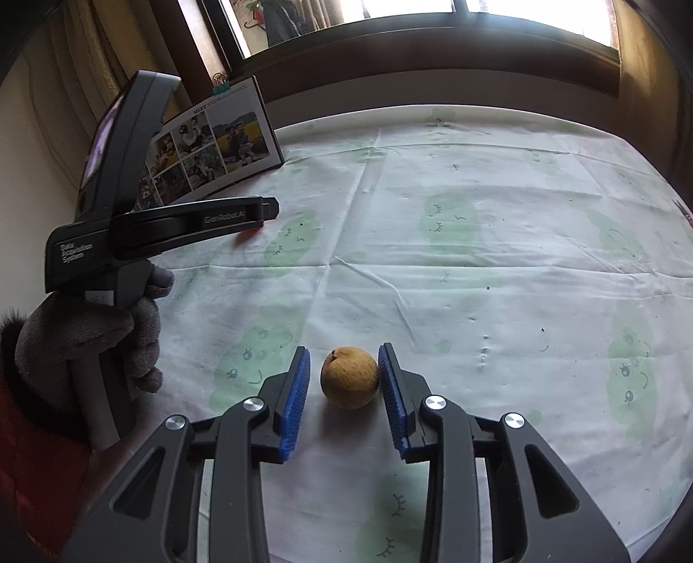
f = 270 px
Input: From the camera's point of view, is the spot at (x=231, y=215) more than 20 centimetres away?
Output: no
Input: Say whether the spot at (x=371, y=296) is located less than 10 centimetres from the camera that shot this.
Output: no
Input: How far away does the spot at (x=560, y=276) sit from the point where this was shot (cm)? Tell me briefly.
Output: Relative to the camera, the spot at (x=560, y=276) sits at a depth of 12.3 centimetres.
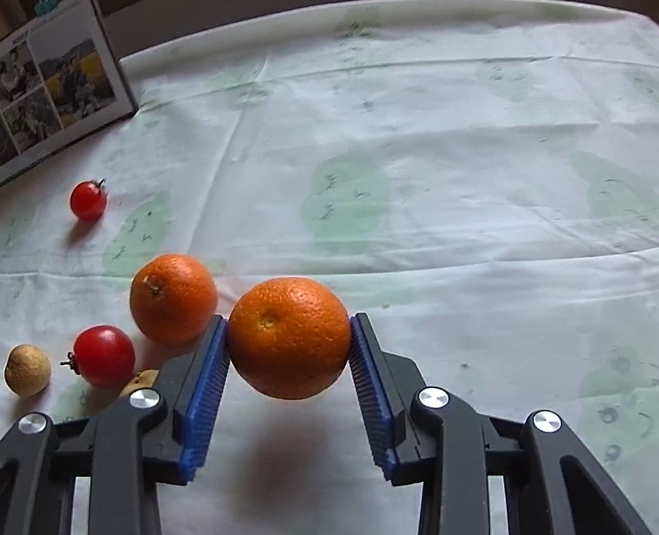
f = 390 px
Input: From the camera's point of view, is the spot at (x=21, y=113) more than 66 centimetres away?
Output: no
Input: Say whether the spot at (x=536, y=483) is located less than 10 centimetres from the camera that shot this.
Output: yes
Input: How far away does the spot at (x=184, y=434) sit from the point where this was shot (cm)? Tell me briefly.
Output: Relative to the camera, the spot at (x=184, y=434) sits at a depth of 7.2 centimetres.
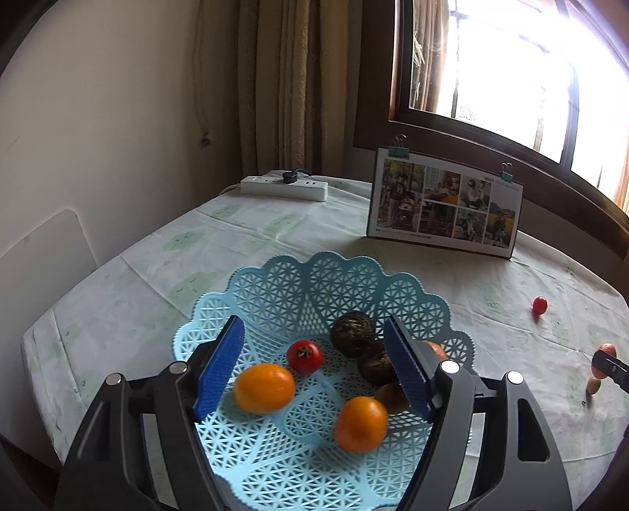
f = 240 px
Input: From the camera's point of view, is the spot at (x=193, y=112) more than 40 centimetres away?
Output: yes
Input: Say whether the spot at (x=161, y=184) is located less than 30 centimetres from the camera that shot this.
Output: no
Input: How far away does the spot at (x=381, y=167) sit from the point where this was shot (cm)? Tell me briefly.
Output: Relative to the camera, the spot at (x=381, y=167) sits at a depth of 33.8 centimetres.
